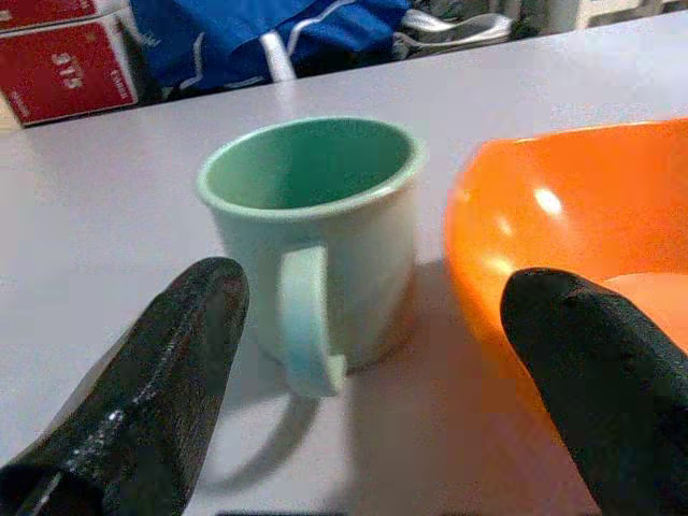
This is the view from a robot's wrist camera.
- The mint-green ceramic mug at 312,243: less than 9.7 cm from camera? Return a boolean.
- False
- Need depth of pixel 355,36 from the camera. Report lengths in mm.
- 595 mm
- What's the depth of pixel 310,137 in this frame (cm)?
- 19.9 cm
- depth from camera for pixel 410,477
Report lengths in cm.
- 14.1 cm
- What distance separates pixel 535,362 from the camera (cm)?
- 9.1 cm
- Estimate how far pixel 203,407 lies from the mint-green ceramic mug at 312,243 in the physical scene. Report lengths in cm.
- 7.3 cm
